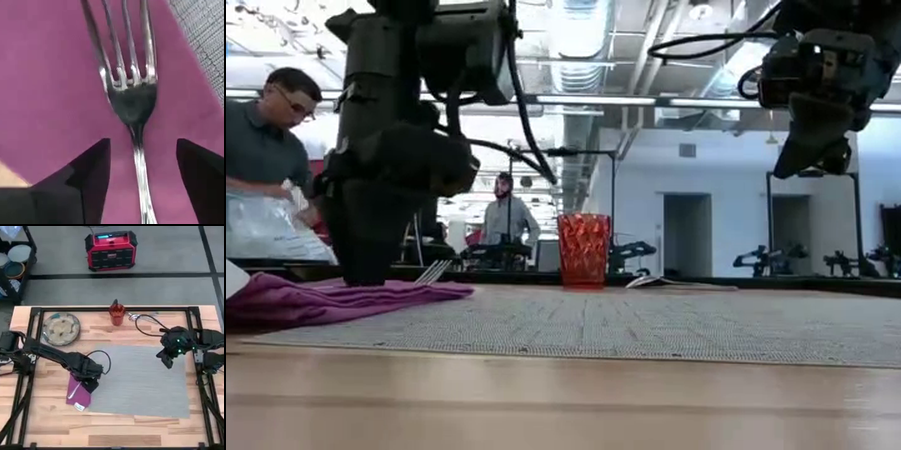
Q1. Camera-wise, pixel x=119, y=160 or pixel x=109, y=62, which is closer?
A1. It looks like pixel x=109, y=62 is nearer.

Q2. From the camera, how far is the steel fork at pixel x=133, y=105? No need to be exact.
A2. Roughly 11 centimetres.

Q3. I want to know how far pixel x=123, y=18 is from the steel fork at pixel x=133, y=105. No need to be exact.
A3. Somewhere around 4 centimetres.

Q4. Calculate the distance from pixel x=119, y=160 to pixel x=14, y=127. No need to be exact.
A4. That's roughly 7 centimetres.

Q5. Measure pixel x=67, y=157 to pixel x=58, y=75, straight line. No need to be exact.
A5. The distance is about 5 centimetres.

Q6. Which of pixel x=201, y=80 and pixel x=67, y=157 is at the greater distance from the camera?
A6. Pixel x=67, y=157 is further away.

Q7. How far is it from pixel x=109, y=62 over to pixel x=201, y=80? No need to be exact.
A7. My estimate is 5 centimetres.

